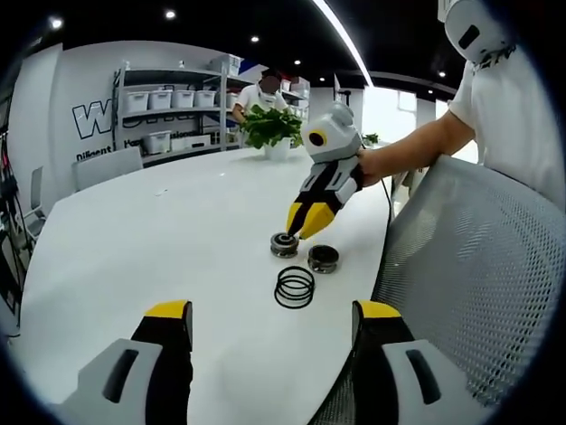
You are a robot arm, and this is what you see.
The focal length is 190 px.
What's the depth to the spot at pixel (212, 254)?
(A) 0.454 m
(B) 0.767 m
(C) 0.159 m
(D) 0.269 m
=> (D) 0.269 m
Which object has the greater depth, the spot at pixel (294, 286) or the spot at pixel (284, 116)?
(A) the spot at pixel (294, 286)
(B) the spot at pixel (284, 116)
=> (B) the spot at pixel (284, 116)
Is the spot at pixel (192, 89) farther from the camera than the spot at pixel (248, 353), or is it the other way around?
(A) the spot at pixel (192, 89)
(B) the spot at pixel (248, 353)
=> (A) the spot at pixel (192, 89)
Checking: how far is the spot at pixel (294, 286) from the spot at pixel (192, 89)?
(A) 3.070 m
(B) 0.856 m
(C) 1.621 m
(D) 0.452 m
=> (A) 3.070 m
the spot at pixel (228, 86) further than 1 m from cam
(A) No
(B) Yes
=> (B) Yes
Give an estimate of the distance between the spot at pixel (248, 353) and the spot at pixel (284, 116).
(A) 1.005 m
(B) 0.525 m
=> (A) 1.005 m
